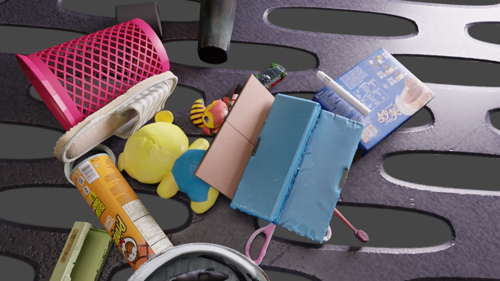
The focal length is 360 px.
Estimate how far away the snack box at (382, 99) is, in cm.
75.1
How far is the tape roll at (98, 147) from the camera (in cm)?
69.3
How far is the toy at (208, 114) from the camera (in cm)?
72.6
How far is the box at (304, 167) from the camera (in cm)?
63.2
